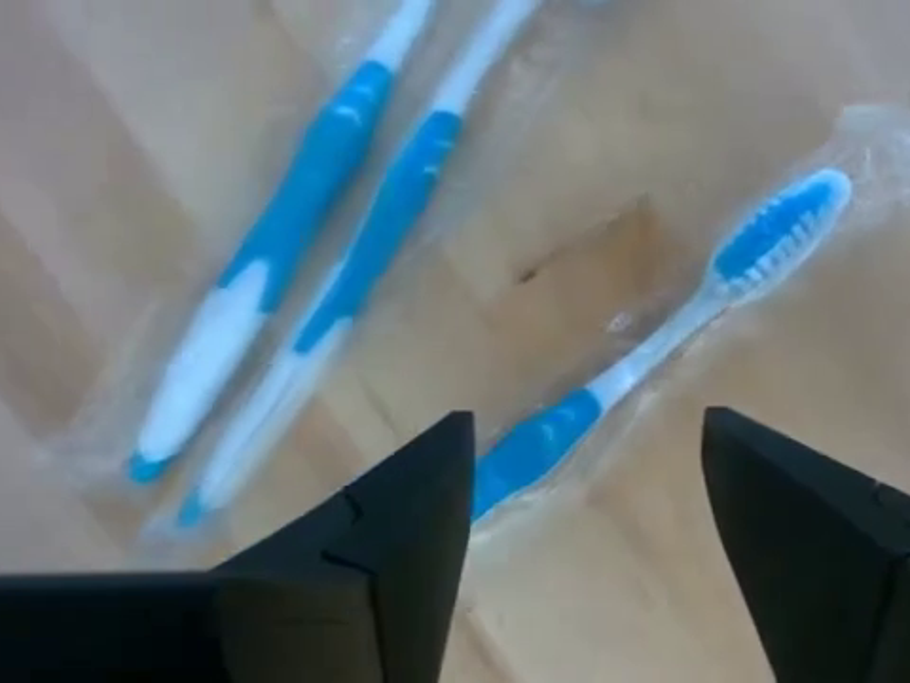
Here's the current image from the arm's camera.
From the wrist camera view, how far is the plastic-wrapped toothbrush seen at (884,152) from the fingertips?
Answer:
3.1 inches
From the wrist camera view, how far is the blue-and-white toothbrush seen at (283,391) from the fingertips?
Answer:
3.1 inches
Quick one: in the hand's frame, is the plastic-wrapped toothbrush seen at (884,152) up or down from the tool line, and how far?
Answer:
up: 1.9 inches
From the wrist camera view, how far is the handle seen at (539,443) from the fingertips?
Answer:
1.2 inches
